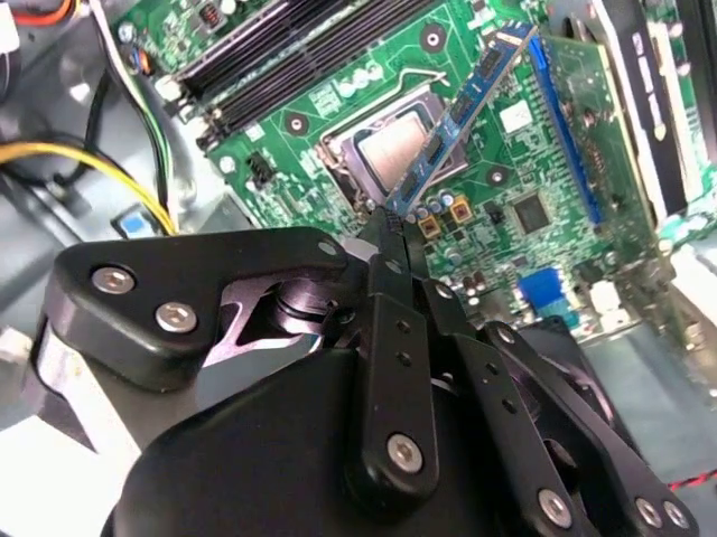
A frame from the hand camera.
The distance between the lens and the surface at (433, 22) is 0.195 metres.
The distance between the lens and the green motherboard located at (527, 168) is 0.228 metres.
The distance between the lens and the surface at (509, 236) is 0.249 metres.
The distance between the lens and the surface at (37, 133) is 0.237 metres.
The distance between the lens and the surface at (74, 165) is 0.246 metres.
